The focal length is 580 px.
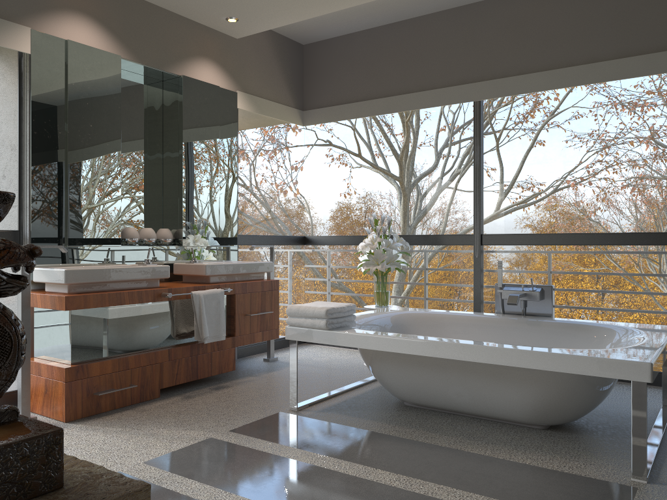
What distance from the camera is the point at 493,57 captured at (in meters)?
4.69

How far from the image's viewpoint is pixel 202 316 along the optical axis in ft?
12.8

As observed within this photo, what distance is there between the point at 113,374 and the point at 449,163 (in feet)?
15.5

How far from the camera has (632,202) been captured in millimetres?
34130

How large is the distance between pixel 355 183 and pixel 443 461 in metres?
5.57

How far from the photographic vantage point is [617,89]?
6064 millimetres

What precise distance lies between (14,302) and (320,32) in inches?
189

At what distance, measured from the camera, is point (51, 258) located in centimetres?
363

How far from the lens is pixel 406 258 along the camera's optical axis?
18.1m

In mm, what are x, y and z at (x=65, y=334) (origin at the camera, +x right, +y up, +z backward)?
(-1544, -523, -3327)

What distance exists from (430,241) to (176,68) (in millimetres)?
2518

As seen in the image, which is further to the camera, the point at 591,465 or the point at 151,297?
the point at 151,297

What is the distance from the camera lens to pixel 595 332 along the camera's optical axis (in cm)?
354

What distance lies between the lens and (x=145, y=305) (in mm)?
3715

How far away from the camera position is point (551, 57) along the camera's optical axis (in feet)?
14.5

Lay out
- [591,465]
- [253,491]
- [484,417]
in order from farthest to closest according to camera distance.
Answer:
1. [484,417]
2. [591,465]
3. [253,491]

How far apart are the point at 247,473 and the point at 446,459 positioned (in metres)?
0.91

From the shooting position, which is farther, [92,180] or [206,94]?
[206,94]

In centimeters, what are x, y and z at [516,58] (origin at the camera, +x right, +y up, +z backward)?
(145, 147, -459)

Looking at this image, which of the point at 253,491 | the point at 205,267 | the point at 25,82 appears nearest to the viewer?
the point at 253,491

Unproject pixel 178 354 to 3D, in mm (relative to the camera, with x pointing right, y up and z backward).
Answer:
(-1039, -741, -3878)

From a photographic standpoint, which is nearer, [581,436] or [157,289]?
[581,436]

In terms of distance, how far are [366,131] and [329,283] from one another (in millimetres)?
11693
